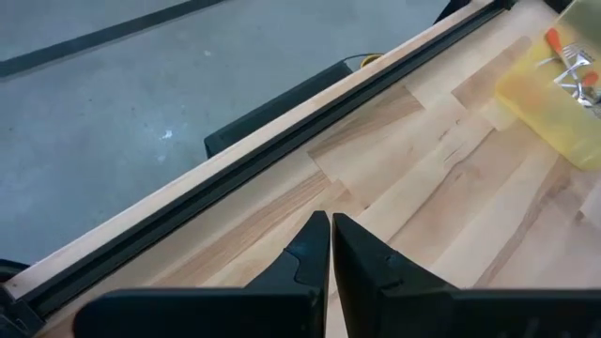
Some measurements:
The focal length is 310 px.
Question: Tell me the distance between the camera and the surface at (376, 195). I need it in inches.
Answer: Measured from the camera, the surface at (376, 195) is 13.1 inches away.

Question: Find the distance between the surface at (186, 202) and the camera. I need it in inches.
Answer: From the lens, the surface at (186, 202) is about 11.0 inches away.

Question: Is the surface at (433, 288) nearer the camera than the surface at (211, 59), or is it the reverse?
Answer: Comparing how far the surface at (433, 288) and the surface at (211, 59) are from the camera, the nearer is the surface at (433, 288).

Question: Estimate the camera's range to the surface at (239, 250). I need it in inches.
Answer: Measured from the camera, the surface at (239, 250) is 11.2 inches away.

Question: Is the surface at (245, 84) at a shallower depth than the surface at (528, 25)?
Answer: Nope

